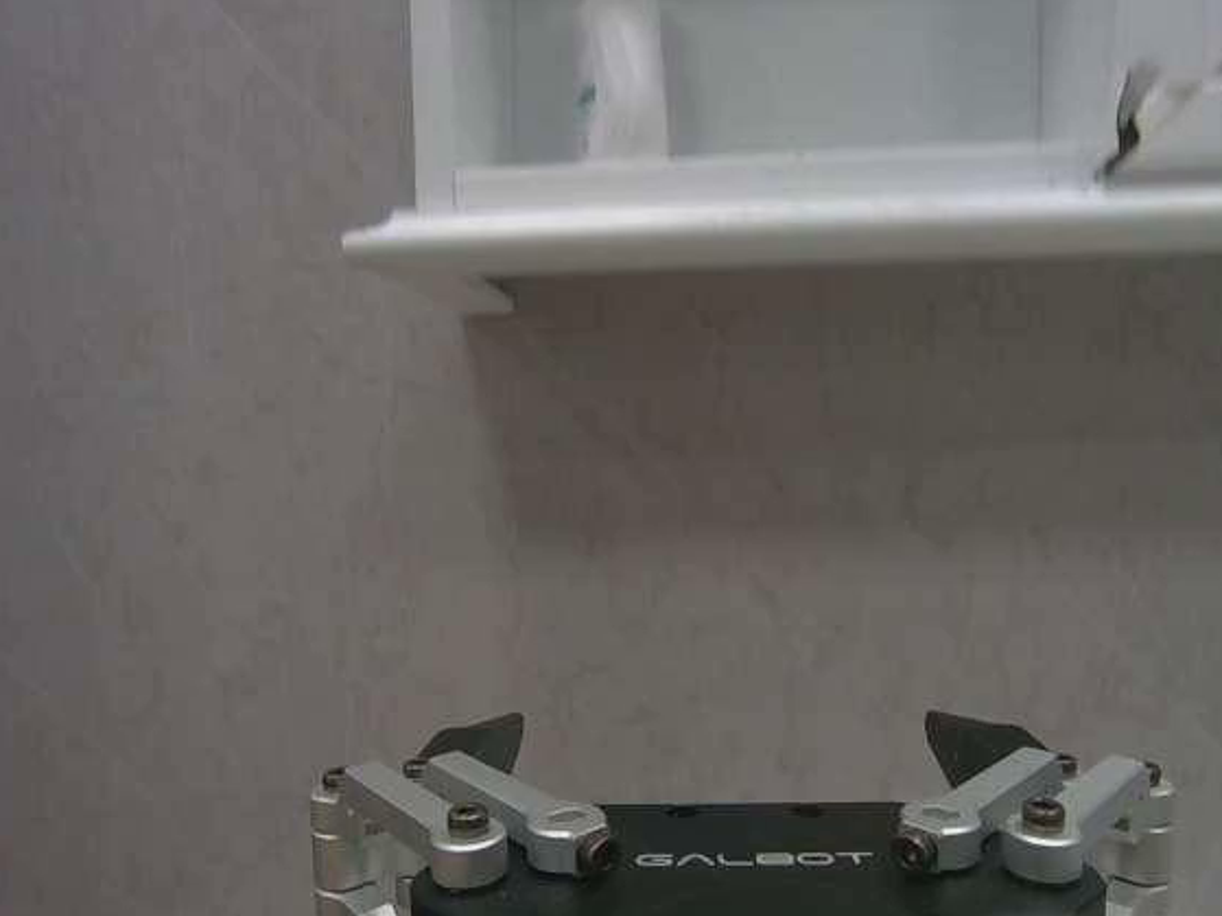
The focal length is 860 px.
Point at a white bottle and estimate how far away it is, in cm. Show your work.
Position in the image: (621, 33)
Edge pixels: (582, 77), (663, 77)
Span in the image = 663 - 582 = 81 px
Real span ≈ 3.5 cm
Depth = focal length × real span / span in the image = 860 × 3.5 / 81 = 37.2 cm
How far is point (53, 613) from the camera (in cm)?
50.5
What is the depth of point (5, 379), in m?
0.496
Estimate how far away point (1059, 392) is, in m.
0.429
